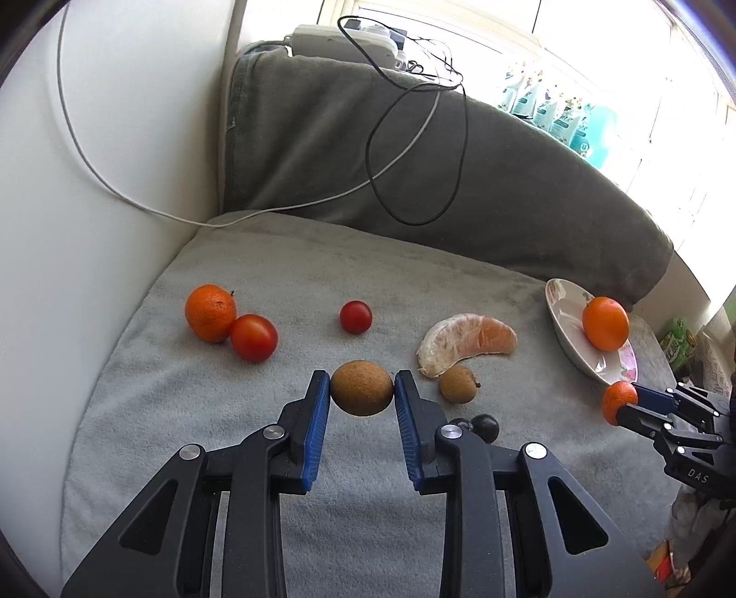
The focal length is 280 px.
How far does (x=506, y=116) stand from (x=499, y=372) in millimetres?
279

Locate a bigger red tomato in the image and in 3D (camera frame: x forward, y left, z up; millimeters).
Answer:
(254,337), at (172, 70, -21)

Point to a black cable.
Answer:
(465, 136)

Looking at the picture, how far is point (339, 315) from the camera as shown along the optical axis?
0.23 meters

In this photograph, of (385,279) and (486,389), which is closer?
(486,389)

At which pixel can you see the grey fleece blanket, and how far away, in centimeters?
[276, 267], 25.3 centimeters

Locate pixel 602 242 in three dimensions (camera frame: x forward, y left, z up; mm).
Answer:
(335, -398, 105)

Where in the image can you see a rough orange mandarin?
(210, 312)

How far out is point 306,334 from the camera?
0.691 ft

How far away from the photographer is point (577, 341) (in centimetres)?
27.5

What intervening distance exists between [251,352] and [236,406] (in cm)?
3.7

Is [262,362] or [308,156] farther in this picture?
[308,156]

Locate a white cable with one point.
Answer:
(115, 193)

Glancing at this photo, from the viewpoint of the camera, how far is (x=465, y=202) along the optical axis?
319 mm

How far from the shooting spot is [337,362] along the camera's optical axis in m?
0.20

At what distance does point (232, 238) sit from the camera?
0.27m

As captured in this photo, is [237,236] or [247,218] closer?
[237,236]

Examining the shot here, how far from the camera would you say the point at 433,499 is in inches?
5.42

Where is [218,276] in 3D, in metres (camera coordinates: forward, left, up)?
(0.229, 0.128, 0.026)

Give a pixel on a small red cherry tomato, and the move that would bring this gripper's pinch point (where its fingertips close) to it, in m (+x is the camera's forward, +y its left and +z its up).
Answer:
(355, 316), offset (0.083, 0.005, 0.026)

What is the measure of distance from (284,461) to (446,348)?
0.17 meters

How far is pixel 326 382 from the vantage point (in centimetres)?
11.3

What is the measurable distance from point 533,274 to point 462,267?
0.530 ft
